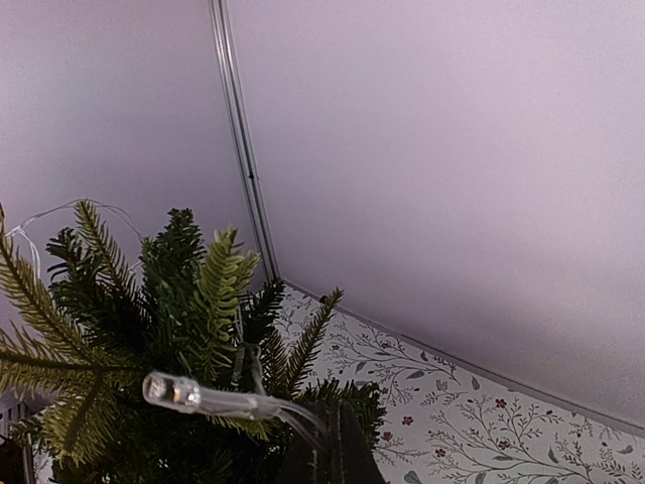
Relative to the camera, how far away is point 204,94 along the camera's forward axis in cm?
69.8

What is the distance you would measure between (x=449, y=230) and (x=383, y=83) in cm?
23.8

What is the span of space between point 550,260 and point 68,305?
483mm

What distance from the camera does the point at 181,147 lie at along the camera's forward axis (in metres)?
0.69

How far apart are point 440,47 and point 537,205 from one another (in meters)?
0.23

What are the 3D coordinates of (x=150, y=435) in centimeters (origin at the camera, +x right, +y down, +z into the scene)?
(-8.9, 9.9, 14.1)

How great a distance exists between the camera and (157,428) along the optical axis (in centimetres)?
14.4

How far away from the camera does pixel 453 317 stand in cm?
53.9

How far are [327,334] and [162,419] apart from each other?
0.53m

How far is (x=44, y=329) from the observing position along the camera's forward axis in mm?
107

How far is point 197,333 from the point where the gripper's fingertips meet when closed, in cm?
8.6

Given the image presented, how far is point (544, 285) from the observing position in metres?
0.40

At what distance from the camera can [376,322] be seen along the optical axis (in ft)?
2.29

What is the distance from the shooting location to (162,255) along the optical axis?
0.16 m

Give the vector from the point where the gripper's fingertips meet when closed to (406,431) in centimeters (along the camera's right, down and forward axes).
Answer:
(11.6, 22.0, 33.7)

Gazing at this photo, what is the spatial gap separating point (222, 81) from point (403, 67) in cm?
47.0

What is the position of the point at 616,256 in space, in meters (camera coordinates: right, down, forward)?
(0.348, 0.019, 0.307)

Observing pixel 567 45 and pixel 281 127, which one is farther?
pixel 281 127

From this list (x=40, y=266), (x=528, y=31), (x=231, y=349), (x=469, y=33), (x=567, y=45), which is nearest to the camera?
(x=231, y=349)

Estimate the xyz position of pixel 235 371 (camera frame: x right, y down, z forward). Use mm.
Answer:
(-44, 65, 158)

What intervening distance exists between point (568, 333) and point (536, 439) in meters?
0.16

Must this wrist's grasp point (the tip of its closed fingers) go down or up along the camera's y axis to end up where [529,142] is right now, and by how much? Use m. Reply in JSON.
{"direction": "up", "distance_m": 0.168}

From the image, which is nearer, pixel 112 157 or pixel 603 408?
pixel 603 408

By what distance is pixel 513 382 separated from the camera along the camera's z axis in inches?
18.33

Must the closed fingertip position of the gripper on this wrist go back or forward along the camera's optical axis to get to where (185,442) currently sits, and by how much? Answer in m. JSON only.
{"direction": "forward", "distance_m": 0.058}

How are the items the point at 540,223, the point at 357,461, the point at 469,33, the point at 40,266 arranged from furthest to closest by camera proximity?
the point at 40,266 → the point at 540,223 → the point at 469,33 → the point at 357,461

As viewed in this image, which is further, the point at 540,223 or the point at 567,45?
the point at 540,223
